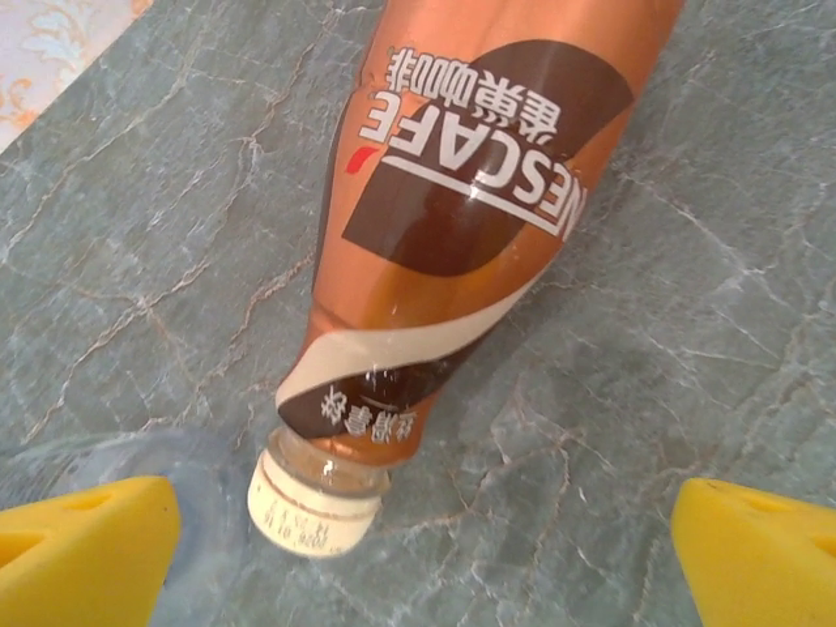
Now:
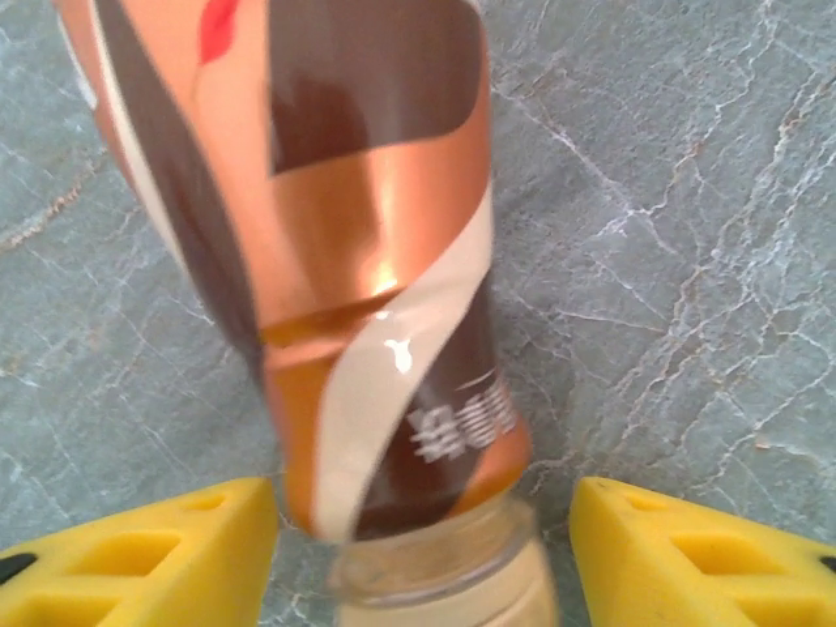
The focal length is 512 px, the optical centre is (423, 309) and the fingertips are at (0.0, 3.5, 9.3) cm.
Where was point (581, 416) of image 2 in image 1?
[706, 434]
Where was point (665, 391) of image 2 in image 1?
[779, 416]
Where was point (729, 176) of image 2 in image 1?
[833, 242]
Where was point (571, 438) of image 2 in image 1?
[697, 451]
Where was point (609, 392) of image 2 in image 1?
[730, 416]
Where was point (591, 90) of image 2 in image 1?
[709, 175]
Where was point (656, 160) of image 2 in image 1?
[767, 229]
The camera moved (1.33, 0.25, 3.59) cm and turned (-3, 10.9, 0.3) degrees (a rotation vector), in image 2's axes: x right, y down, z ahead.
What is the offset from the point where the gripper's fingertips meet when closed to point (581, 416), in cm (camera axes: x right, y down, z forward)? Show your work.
In image 1: (706, 434)
Lens distortion: small
Corrected for the turn = (706, 434) rotated by (3, -10.9, -0.3) degrees = (588, 396)
Shift in y = 396 - 416 = -20 px
Pixels from centre = 396 - 309 = 87 px
Depth = (focal length × move down - pixels from centre × move ahead) / shift = (512 × 0.25 - 87 × 3.59) / (-20) = (128 - 312.33) / (-20) = -184.33 / (-20) = 9.2 cm
Right of the camera = (x - centre x) × depth / focal length = (581 - 423) × 9.2 / 512 = 2.8 cm
Down from the camera = (y - centre y) × depth / focal length = (416 - 309) × 9.2 / 512 = 1.9 cm
From the fingertips = (right, down, depth) - fingertips = (2.8, 1.9, 9.2) - (0.0, 3.5, 9.3) = (2.8, -1.6, -0.1) cm
Would the fingertips close on that exact spot? maybe
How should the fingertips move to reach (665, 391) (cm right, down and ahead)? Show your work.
In image 1: (779, 416)
Lens distortion: small, but there's too little parallax to triangulate reliably
Estimated depth ≈ 9.4 cm
Right of the camera = (x - centre x) × depth / focal length = (665 - 423) × 9.4 / 512 = 4.4 cm
Down from the camera = (y - centre y) × depth / focal length = (391 - 309) × 9.4 / 512 = 1.5 cm
From the fingertips = (right, down, depth) - fingertips = (4.4, 1.5, 9.4) - (0.0, 3.5, 9.3) = (4.4, -2.0, 0.1) cm
Would the fingertips close on that exact spot? maybe
